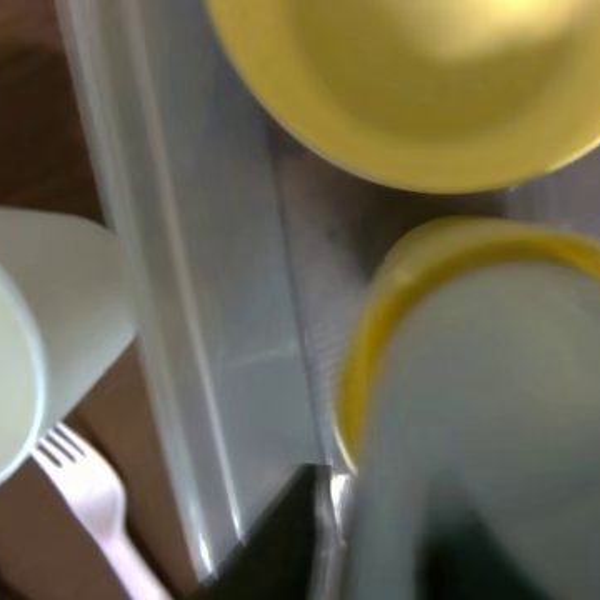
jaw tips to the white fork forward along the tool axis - 9.7 cm
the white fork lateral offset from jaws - 11.6 cm left
